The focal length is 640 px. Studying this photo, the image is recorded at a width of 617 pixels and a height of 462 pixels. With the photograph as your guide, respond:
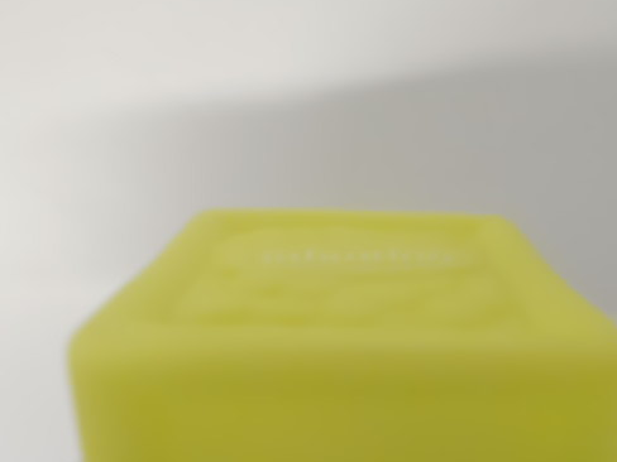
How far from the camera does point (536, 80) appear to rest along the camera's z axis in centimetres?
15.4

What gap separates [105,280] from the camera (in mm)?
175

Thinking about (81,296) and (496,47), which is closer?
(496,47)

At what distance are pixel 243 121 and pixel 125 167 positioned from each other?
0.106 ft

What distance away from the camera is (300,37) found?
155 millimetres

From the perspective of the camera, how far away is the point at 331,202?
165 millimetres

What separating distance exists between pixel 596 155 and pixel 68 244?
0.14 metres

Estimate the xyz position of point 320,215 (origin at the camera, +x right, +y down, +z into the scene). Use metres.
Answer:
(0.003, -0.004, 0.165)

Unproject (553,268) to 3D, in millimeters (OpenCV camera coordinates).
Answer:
(64, 10, 165)

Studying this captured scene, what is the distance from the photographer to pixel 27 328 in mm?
181

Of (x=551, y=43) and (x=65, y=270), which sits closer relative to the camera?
(x=551, y=43)

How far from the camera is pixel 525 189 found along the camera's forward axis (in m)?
0.16

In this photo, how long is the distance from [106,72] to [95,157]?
0.069ft

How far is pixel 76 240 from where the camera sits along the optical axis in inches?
6.81

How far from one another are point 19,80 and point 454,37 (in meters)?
0.10

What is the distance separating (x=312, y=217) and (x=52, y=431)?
9.9 centimetres

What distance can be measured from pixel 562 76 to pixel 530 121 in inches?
0.50

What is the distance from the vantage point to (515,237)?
162mm

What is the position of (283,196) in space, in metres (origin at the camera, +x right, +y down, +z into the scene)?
(-0.006, -0.009, 0.165)

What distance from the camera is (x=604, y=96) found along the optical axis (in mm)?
154
